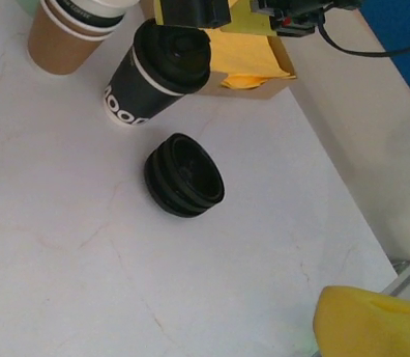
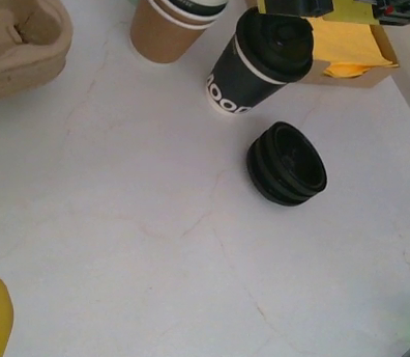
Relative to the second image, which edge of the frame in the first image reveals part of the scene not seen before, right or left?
right
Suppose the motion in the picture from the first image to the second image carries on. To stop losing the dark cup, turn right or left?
right
